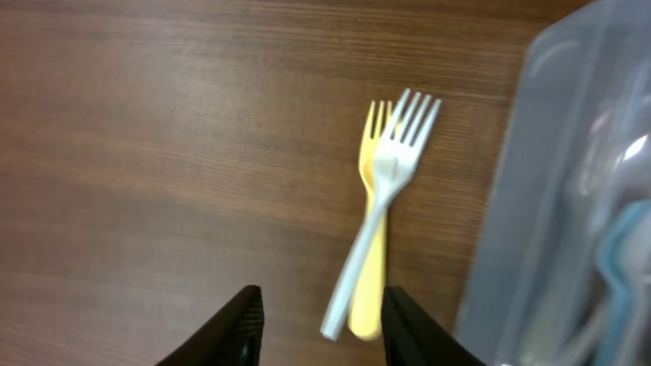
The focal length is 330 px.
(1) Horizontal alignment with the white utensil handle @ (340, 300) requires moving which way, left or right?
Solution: right
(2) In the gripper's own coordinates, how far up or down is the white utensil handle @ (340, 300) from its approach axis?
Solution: 0.103 m down.
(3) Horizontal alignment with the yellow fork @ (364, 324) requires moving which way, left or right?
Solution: right
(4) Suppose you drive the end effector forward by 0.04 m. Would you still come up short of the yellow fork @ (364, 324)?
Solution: Yes.
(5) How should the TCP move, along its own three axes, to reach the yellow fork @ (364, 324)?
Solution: 0.028 m right / 0.116 m down / 0.091 m forward.
